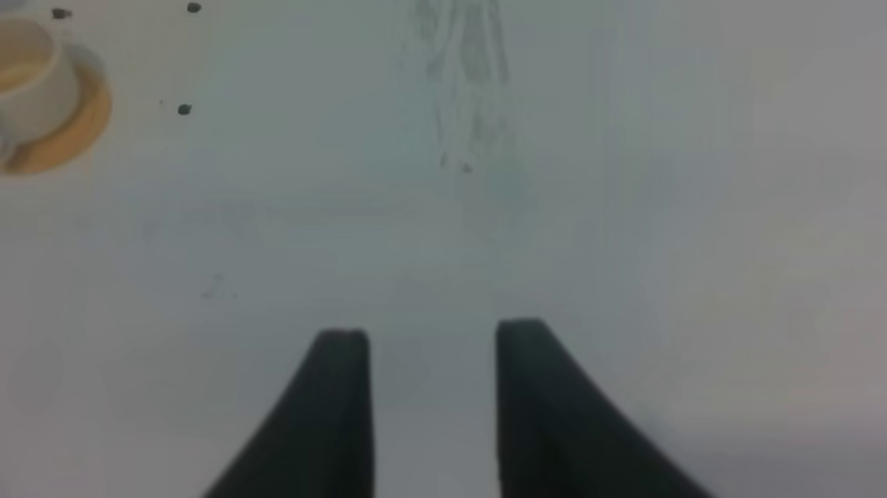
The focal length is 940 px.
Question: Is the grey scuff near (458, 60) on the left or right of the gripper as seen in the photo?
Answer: right

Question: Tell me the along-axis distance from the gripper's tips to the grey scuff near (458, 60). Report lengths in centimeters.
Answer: 35.8 centimeters

